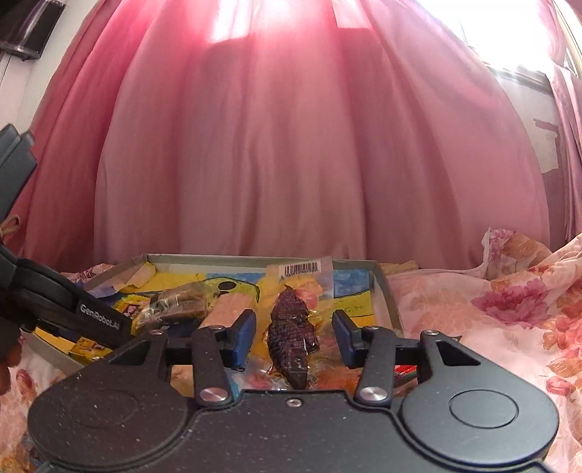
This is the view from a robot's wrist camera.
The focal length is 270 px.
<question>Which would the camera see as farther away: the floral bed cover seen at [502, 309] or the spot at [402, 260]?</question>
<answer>the spot at [402, 260]</answer>
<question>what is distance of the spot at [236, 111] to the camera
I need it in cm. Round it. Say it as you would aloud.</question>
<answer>forty-nine centimetres</answer>
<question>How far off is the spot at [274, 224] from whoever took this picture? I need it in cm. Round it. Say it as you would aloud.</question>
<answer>fifty-two centimetres</answer>
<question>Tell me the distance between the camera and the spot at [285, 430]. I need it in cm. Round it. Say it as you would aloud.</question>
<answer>five centimetres</answer>
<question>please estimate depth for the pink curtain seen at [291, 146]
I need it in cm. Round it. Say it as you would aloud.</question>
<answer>forty-six centimetres</answer>
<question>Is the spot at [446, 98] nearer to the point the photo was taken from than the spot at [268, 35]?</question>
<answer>yes</answer>
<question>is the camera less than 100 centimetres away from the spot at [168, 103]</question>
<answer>yes</answer>
